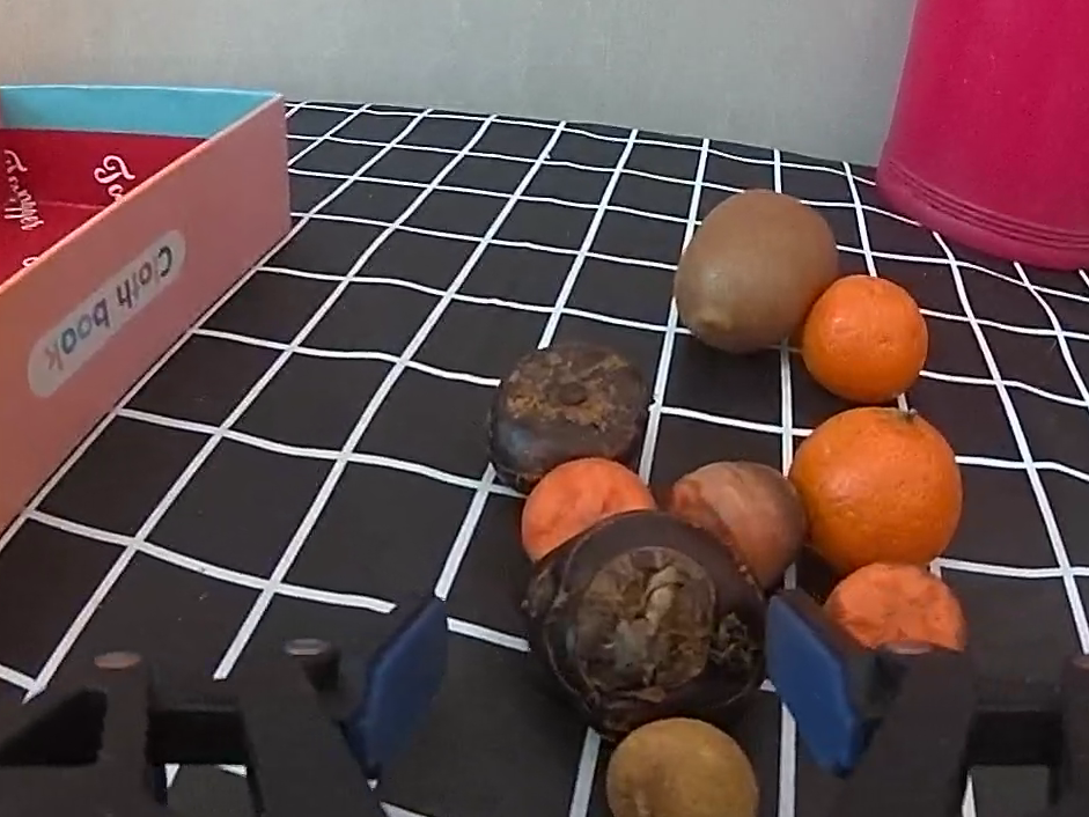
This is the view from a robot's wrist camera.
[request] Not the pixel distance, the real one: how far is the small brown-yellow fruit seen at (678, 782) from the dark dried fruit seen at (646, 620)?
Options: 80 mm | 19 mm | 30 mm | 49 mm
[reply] 30 mm
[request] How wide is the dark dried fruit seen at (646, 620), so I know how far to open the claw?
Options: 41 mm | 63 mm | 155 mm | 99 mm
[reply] 41 mm
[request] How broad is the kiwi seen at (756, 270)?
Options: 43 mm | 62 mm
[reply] 43 mm
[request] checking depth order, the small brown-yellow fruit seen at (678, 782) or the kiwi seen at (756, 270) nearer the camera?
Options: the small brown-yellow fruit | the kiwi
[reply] the small brown-yellow fruit
